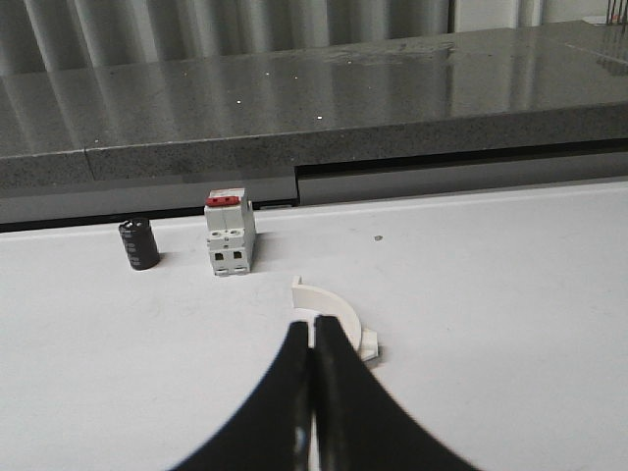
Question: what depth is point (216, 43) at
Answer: 107.7 centimeters

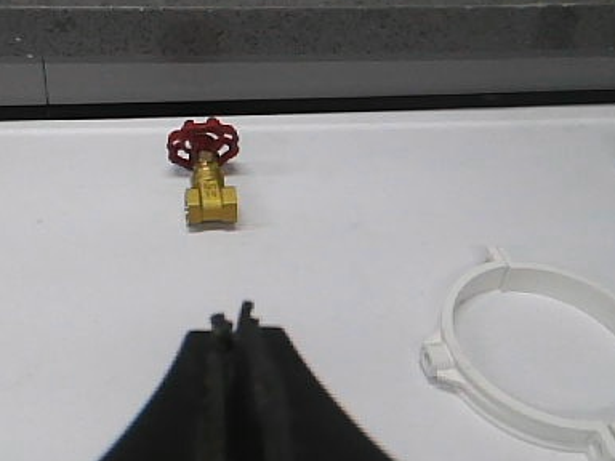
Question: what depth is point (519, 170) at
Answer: 61.3 centimeters

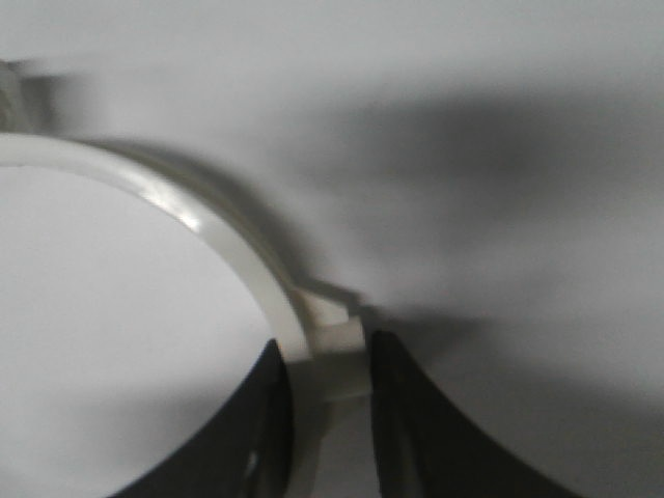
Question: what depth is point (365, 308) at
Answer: 11.9 centimeters

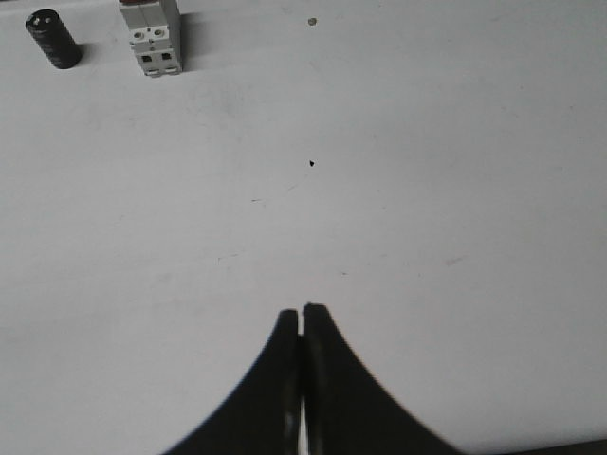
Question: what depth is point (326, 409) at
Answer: 7.2 centimeters

